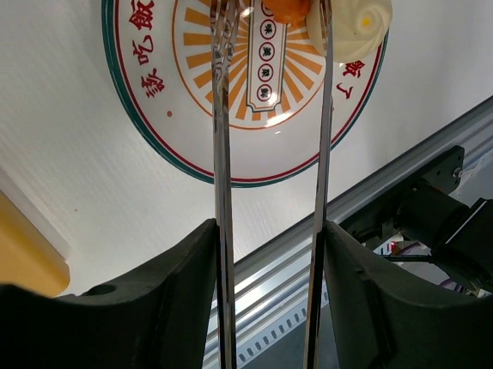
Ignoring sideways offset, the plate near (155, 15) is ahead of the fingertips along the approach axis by 105 mm.
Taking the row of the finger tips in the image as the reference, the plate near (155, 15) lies above it.
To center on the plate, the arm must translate left.
